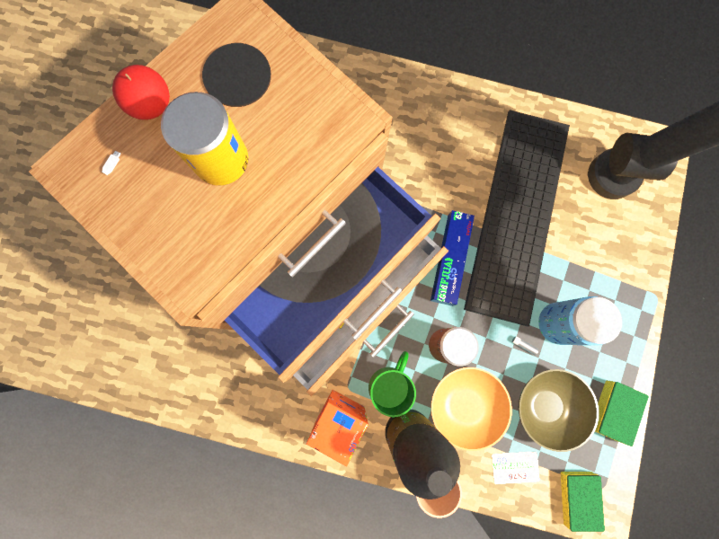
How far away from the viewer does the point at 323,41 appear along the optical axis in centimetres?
98.9

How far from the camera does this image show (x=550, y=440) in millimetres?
852

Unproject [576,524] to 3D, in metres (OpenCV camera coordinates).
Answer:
(0.390, 0.458, 0.822)

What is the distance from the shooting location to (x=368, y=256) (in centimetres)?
78.5

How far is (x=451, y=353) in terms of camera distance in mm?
774

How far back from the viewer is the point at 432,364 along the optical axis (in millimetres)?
890

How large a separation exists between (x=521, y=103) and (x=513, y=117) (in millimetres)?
50

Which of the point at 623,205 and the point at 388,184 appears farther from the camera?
the point at 623,205

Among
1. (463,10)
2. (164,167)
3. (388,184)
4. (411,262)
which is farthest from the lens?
(463,10)

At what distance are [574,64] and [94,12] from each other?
1886mm

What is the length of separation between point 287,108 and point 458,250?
1.420ft

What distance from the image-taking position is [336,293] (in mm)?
773

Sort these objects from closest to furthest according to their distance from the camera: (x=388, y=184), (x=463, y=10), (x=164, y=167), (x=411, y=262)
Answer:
(x=164, y=167)
(x=388, y=184)
(x=411, y=262)
(x=463, y=10)

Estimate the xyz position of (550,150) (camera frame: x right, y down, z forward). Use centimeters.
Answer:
(39.5, -24.6, 94.5)

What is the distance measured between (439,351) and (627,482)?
1.502ft

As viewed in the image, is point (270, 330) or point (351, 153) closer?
point (351, 153)

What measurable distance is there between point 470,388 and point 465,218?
12.97 inches

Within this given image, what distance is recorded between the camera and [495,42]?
2040 mm

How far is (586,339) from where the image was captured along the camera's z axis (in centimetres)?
75.6

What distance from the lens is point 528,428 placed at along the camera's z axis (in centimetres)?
84.9

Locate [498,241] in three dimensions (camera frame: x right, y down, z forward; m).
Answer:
(0.277, -0.057, 0.913)

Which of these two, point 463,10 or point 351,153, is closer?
point 351,153

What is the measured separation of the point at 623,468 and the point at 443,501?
1.206ft
